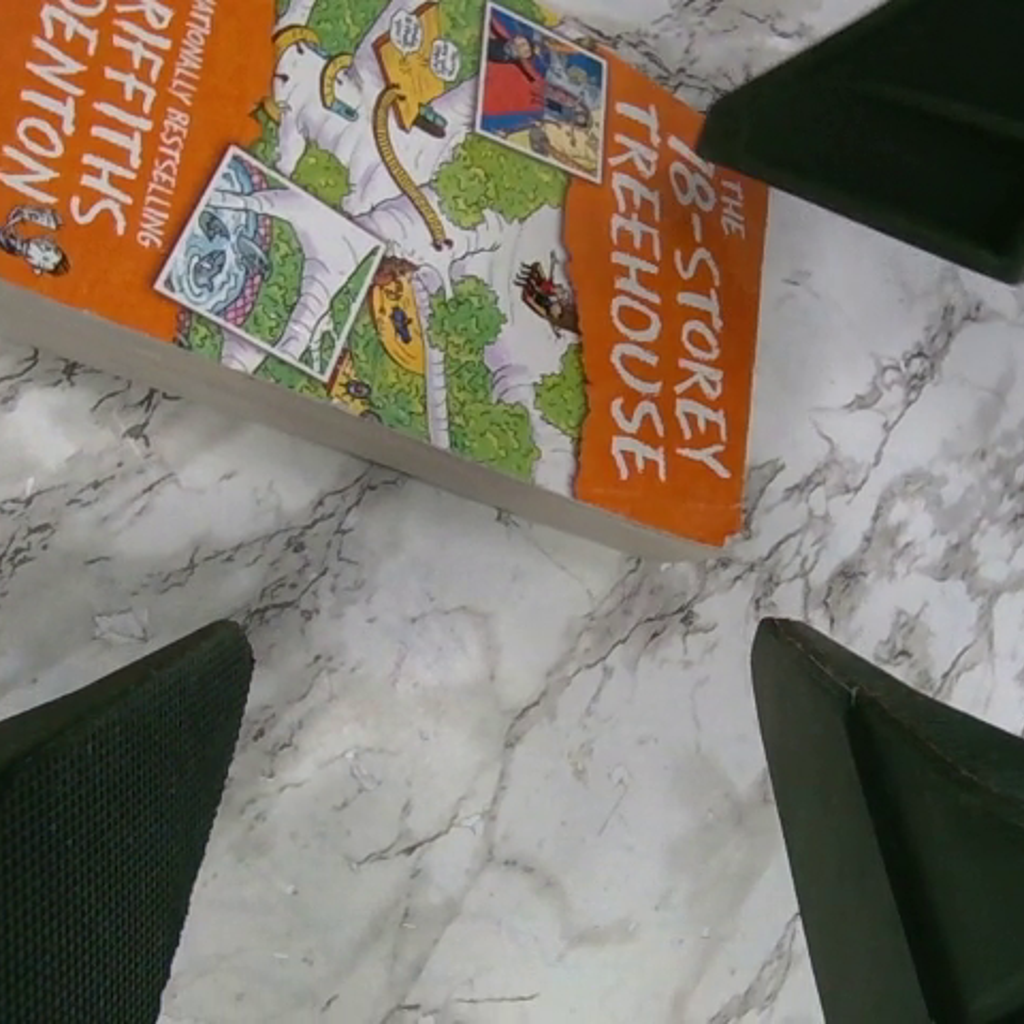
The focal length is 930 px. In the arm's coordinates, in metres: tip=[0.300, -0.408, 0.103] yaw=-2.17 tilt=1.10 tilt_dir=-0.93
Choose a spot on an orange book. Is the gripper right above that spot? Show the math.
Orange book: at (363, 214)
Going straight down, the gripper lands at: (313, 639)
Offset right in the picture ≈ -0.003 m
Offset up in the picture ≈ 0.095 m
Picture right, in the arm's axes = (cos(yaw), sin(yaw)) = (cos(-2.17), sin(-2.17)) = (-0.564, -0.826)
Picture up, in the arm's axes = (-sin(yaw), cos(yaw)) = (0.826, -0.564)
Move = offset right × picture right + offset up × picture up = -0.003 × (-0.564, -0.826) + 0.095 × (0.826, -0.564) = (0.080, -0.051) m
Goal = tip + move = (0.300, -0.408) + (0.080, -0.051) = (0.380, -0.459) m
Length of the move = √(0.080² + (-0.051)²) = 0.095 m
Lined up (within 0.02 m)? 0.095 ≥ 0.02, so no
